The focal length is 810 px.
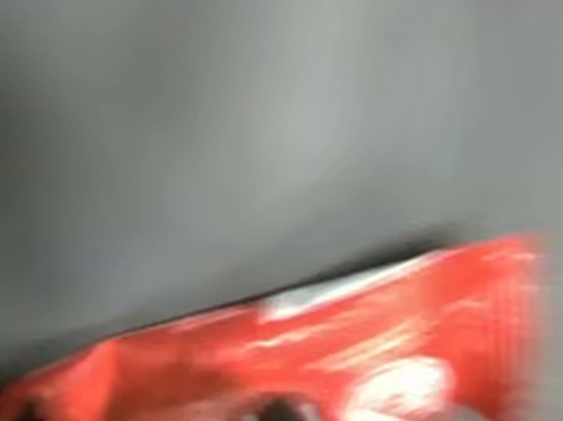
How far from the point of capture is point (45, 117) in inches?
3.85

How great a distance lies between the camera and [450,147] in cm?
11.1

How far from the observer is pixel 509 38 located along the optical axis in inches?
4.21

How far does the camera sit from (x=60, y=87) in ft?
0.313

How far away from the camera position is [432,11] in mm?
102

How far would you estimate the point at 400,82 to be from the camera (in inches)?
4.15

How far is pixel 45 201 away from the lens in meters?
0.102

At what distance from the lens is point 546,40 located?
0.356 ft

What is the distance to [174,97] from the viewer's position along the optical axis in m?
0.098
